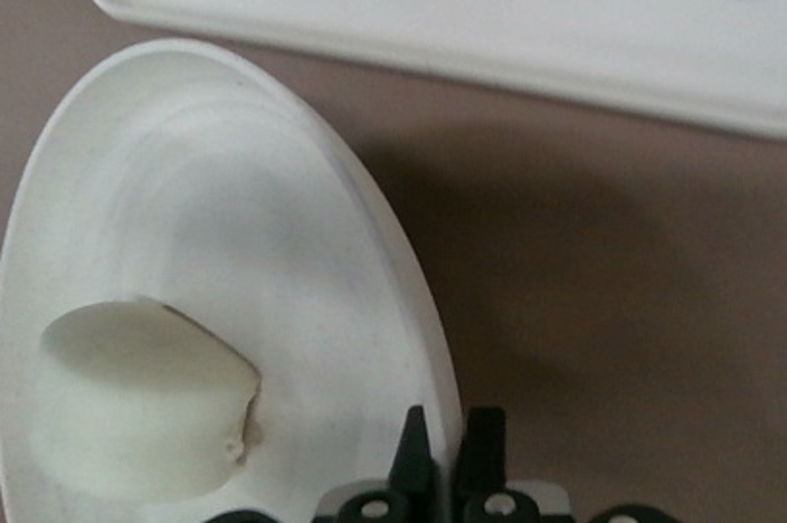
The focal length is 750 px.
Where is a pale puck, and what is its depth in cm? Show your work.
Pixel: (143, 397)
Endpoints: (37, 392), (250, 409)
Size in pixels = √((250 - 37)² + (409 - 392)²) = 214 px
Actual size ≈ 5.4 cm
Distance from the camera = focal length × actual size / size in pixels = 750 × 5.4 / 214 = 18.9 cm
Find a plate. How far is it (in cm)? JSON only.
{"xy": [214, 310], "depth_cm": 21.1}
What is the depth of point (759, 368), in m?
0.20
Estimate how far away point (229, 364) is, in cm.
20.5
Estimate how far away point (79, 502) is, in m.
0.23
